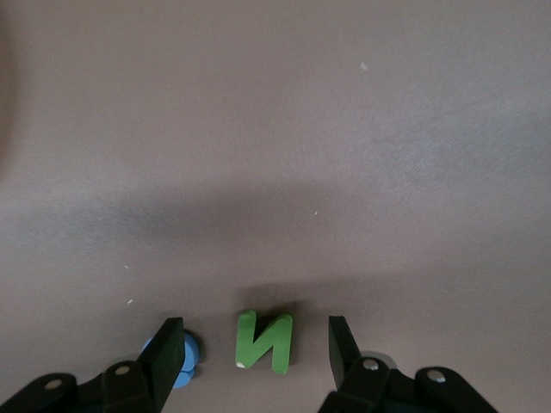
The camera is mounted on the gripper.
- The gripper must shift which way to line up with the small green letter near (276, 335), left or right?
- Right.
